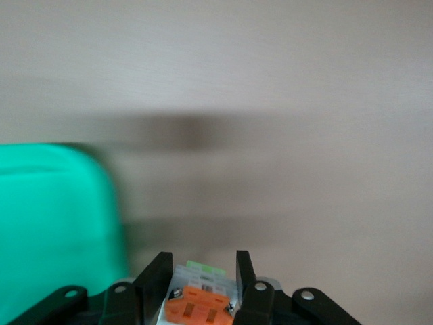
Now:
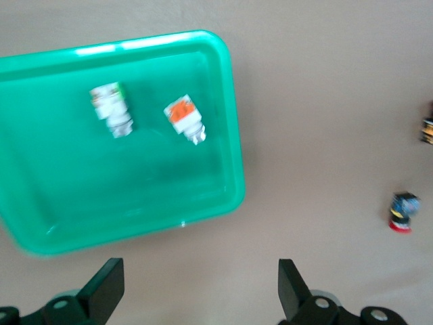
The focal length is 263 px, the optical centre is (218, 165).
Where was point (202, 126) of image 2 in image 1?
hidden
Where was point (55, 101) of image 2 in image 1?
out of view
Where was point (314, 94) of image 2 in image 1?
[276, 251]
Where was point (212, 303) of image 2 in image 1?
out of view
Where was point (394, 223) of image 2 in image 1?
out of view
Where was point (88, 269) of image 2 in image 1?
out of view
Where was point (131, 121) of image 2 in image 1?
out of view
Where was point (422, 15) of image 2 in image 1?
out of view
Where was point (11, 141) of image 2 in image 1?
out of view
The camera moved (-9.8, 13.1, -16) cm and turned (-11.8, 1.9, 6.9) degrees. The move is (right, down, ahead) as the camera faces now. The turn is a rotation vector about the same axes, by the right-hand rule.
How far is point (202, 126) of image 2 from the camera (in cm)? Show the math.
Same point in image 1: hidden, so can't triangulate
Depth ≈ 36.9 cm
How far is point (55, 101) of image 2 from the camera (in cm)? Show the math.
Same point in image 1: out of view, so can't triangulate
Depth ≈ 33.1 cm
